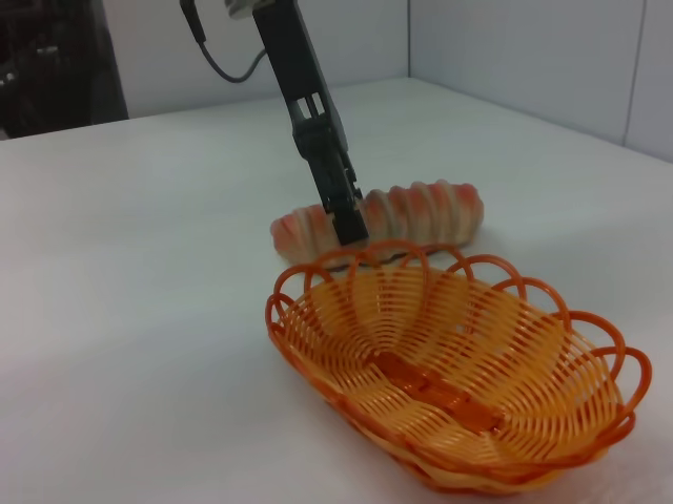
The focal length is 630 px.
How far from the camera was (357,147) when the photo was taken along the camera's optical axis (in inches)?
26.39

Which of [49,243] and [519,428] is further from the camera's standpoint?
[49,243]

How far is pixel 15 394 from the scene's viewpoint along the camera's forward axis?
32.9cm

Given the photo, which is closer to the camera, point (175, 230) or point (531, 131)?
point (175, 230)

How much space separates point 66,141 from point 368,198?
48.2 cm

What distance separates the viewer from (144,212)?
1.780 feet

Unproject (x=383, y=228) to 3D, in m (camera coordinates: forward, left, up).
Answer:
(0.413, -0.026, 0.016)

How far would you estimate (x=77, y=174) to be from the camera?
0.644 meters

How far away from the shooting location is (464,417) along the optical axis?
281mm

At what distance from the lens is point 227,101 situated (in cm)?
88.4

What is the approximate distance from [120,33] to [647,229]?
65.8cm

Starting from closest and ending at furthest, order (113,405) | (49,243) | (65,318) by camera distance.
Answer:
(113,405)
(65,318)
(49,243)

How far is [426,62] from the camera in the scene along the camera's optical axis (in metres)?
0.906

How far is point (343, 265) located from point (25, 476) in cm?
20.8

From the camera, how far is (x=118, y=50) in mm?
812

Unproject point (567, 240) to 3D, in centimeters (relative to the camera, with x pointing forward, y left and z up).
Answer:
(44.7, -15.6, 0.9)

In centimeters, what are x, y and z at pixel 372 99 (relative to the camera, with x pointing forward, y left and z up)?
(85.8, -3.9, 20.8)

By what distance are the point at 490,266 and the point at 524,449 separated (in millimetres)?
177

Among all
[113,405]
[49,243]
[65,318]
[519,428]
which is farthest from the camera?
[49,243]

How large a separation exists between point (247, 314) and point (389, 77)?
651 mm

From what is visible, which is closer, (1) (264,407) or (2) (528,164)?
(1) (264,407)

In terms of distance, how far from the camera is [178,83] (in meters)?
0.852

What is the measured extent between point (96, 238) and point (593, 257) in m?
0.365
